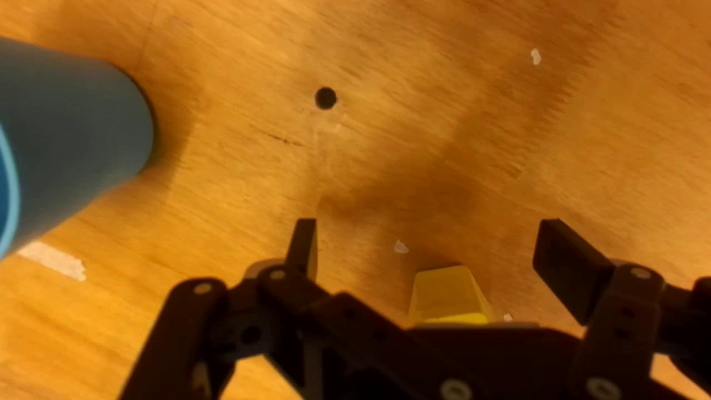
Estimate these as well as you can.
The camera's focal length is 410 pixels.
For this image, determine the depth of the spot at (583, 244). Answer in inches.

About 5.4 inches.

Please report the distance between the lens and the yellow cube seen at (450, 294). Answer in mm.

About 170 millimeters.

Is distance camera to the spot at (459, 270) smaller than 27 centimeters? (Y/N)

Y.

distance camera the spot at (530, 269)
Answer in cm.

About 19.1 centimeters.

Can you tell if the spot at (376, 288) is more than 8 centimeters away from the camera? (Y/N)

Y.

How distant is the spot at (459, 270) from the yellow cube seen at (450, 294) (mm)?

About 22 millimeters.

